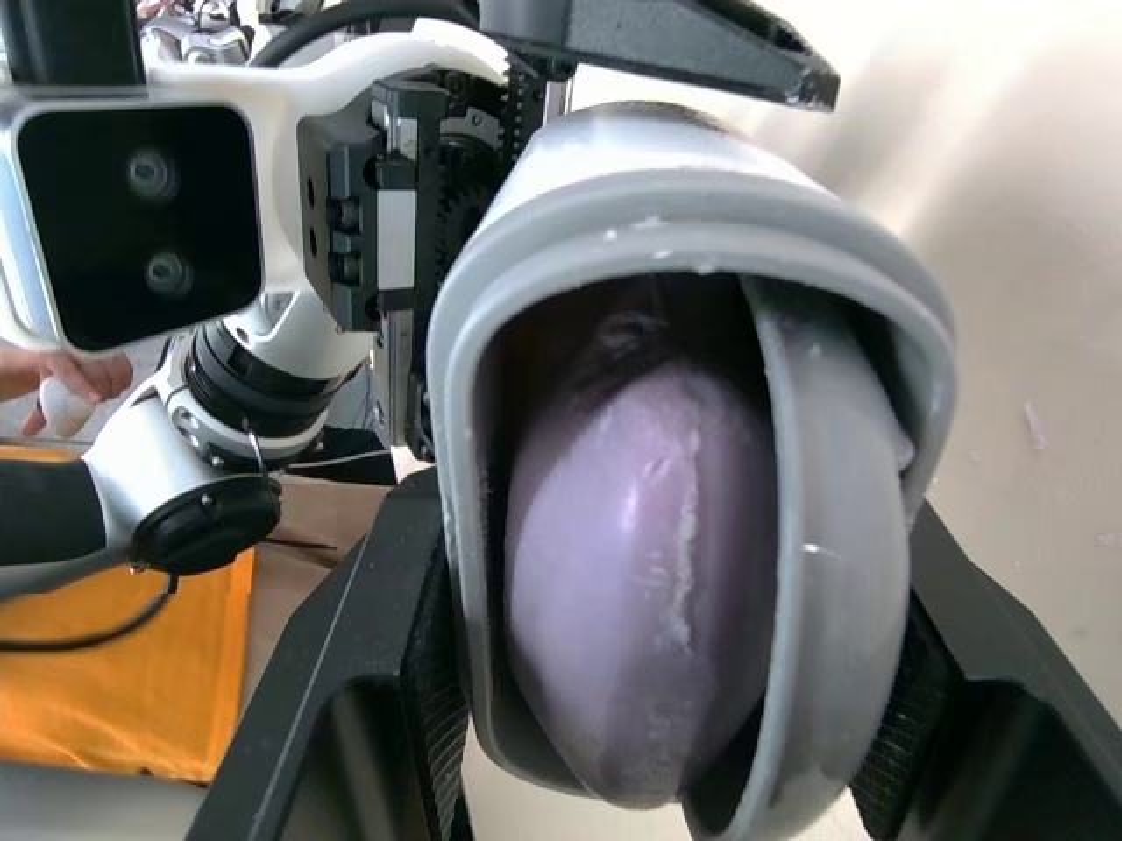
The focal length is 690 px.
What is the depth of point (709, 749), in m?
0.060
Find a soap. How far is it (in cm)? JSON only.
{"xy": [639, 577], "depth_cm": 5.4}
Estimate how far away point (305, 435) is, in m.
0.282
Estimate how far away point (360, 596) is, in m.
0.063
